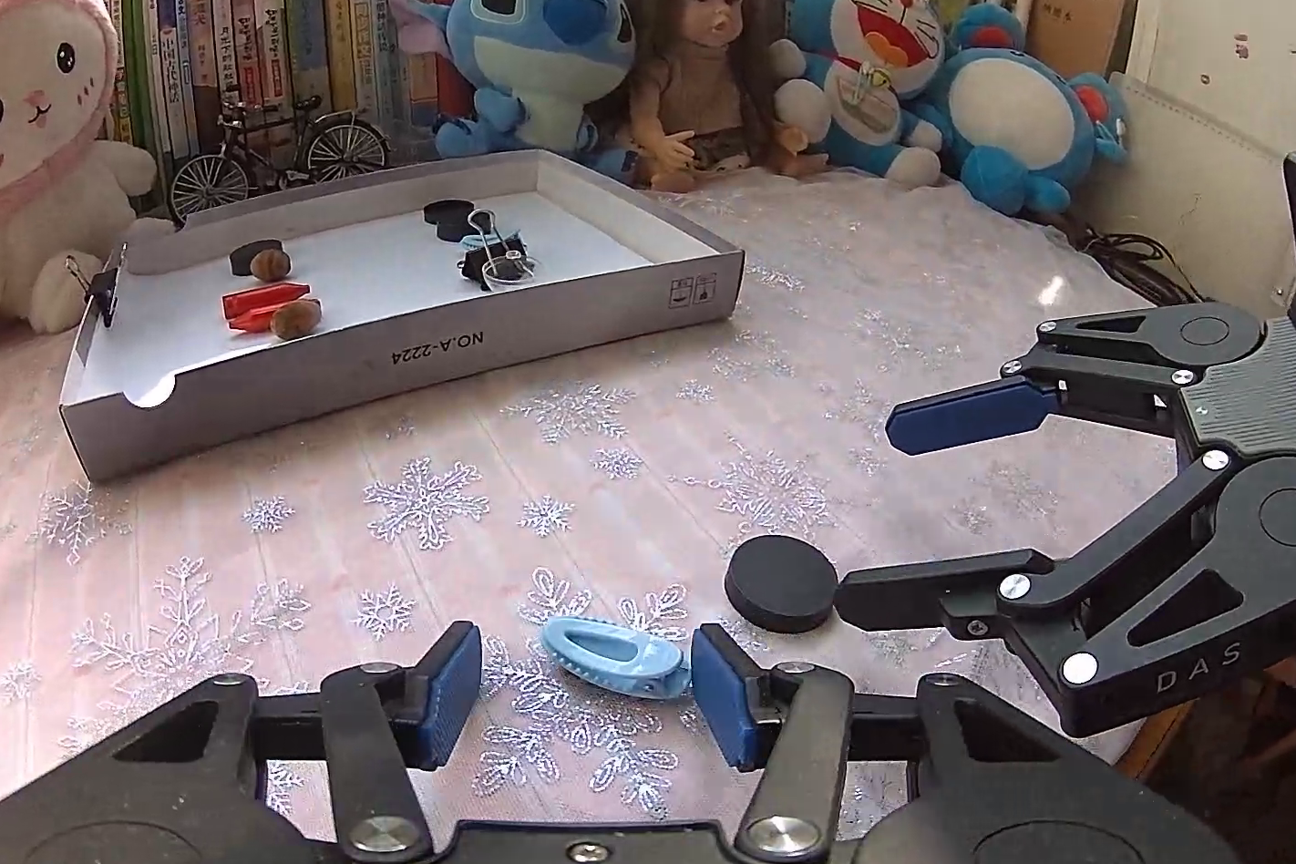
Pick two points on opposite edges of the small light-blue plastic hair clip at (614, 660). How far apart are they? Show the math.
Real span ≈ 1.7 cm
Endpoints: (607, 692), (623, 627)
Span in the image = √((623 − 607)² + (692 − 627)²) = 67 px
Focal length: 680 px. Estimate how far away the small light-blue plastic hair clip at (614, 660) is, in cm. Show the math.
Depth = focal length × real span ÷ span in the image = 680 × 1.7 ÷ 67 = 17.3 cm
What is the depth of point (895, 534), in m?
0.22
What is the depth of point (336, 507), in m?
0.21
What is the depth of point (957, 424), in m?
0.20
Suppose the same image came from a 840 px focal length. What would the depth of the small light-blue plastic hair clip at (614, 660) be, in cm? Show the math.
Depth = focal length × real span ÷ span in the image = 840 × 1.7 ÷ 67 = 21.3 cm
